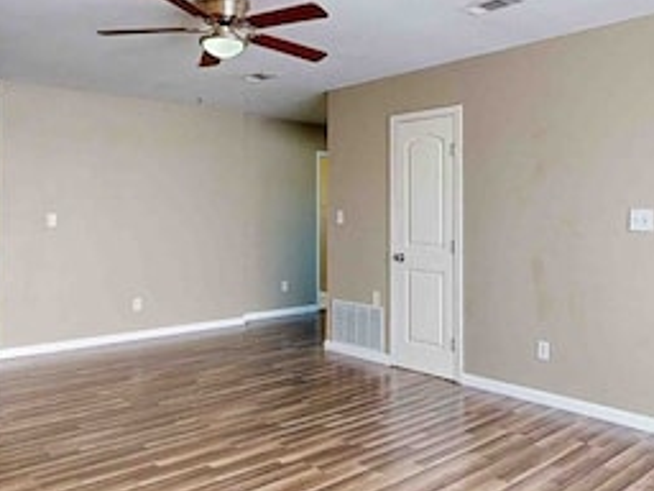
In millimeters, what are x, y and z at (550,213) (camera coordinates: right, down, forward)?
(1489, -221, 4424)

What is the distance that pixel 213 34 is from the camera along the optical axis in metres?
3.48

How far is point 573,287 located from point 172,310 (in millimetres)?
4199

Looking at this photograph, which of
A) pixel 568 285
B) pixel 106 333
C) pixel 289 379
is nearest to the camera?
pixel 568 285

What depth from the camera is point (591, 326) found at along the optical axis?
4.21m

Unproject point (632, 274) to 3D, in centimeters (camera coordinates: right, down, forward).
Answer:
(184, 17, 401)

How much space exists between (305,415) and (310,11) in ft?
8.13

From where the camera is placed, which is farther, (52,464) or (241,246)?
(241,246)

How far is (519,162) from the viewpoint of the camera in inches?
181

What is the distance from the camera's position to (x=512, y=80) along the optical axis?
4.60 m

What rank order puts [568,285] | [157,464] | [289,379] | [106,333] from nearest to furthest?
[157,464]
[568,285]
[289,379]
[106,333]

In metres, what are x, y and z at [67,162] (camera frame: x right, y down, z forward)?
(-2.38, -0.78, 6.24)

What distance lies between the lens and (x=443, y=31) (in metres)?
4.18

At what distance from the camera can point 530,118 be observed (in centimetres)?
450

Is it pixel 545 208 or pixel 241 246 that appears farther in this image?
pixel 241 246

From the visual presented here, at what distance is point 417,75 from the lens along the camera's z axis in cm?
529

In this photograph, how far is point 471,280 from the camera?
16.3 ft

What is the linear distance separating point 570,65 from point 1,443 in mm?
4052

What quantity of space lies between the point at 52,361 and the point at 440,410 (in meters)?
3.35

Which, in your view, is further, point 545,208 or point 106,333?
point 106,333

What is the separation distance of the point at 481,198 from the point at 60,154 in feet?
12.6

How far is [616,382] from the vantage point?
409 cm

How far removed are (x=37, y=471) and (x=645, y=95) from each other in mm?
3873
